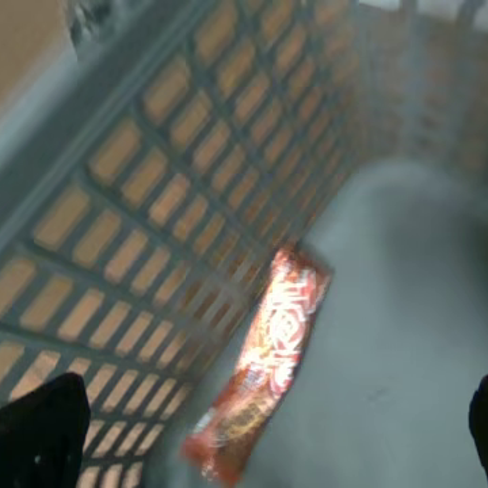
- How far off is the red snack packet at (220, 445) from whoever took this picture (mm)? Digits only.
= 313
- Camera frame question: should the TCP go up or down to point at the red snack packet at (220, 445)?
= down
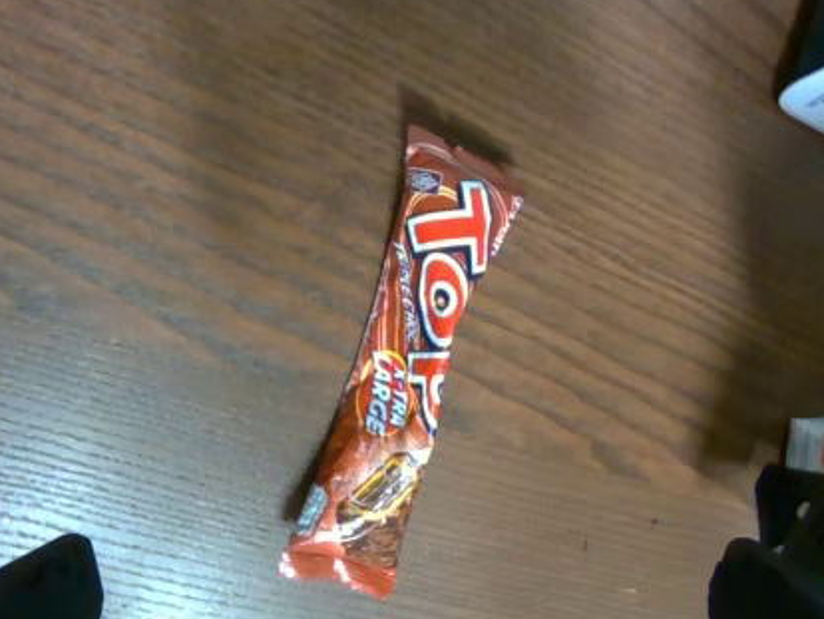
- How far off is the orange packet at (460, 204) from whoever took this picture (mm)? Digits only.
= 224
- Camera frame question: should the TCP go up or down to point at the orange packet at (460, 204)?
= up
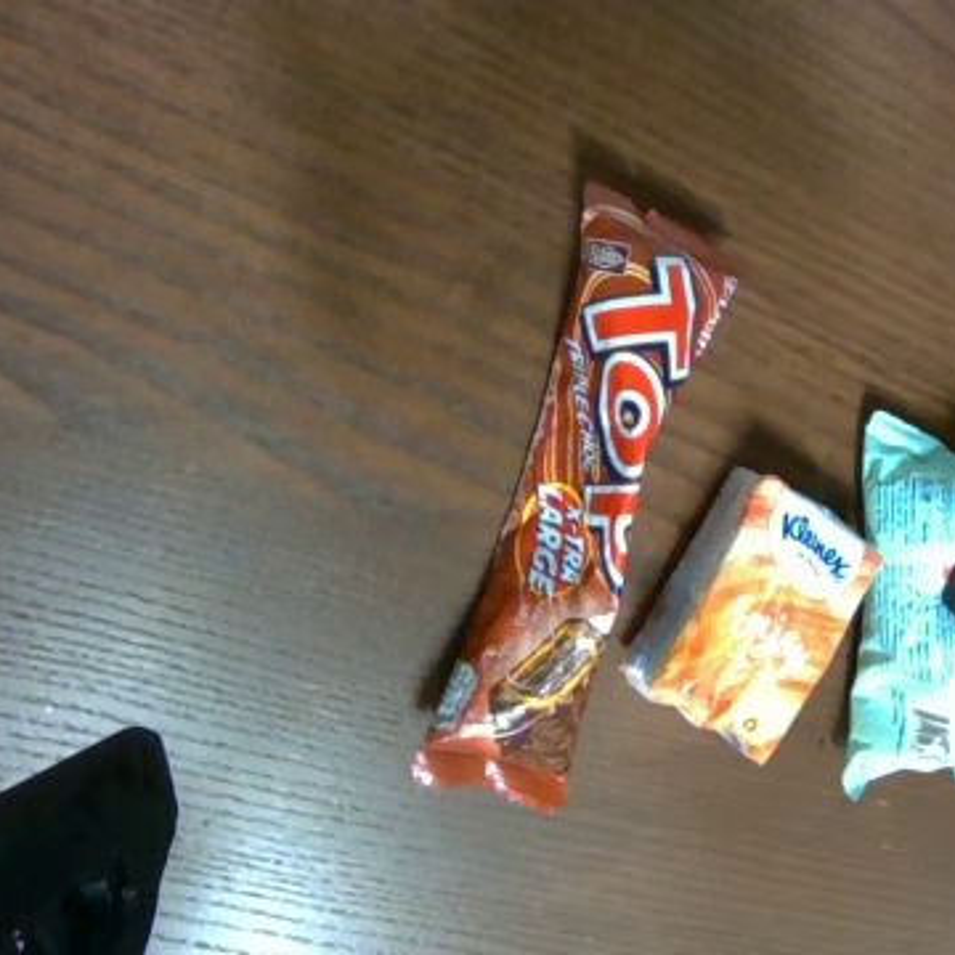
- How far off is the red snack packet at (653, 290) from whoever took this picture (mm)? Digits only.
= 226
- Camera frame question: should the TCP go up or down to point at the red snack packet at (653, 290)?
= up
